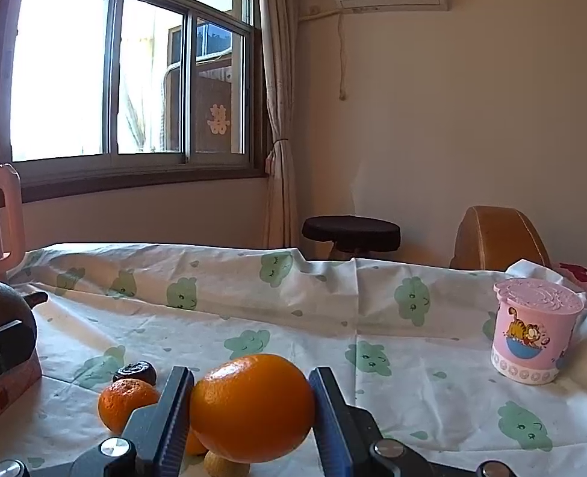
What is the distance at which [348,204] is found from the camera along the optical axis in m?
2.647

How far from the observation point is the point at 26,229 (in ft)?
3.605

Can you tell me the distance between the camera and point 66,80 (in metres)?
1.257

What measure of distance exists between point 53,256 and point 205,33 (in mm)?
1997

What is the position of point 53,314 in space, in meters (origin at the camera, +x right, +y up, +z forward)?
(-0.304, -0.091, 0.392)

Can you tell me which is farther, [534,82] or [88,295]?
[534,82]

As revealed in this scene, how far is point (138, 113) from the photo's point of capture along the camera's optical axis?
5.469 feet

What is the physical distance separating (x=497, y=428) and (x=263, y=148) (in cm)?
240.8

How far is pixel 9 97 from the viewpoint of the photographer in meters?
0.979

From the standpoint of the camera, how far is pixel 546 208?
2.010 meters

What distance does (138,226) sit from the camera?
159.8 centimetres

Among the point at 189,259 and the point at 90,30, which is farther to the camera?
the point at 90,30

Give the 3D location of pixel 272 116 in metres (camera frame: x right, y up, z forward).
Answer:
(-0.126, 0.823, 2.395)

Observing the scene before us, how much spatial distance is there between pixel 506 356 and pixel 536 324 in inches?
1.98

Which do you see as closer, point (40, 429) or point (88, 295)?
point (40, 429)

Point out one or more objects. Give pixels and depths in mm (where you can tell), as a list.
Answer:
- orange (253,408): 92 mm
- tangerine (124,403)
- bench (455,408): 267 mm

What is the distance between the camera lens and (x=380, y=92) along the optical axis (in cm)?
240.9

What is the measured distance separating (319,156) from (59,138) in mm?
1818
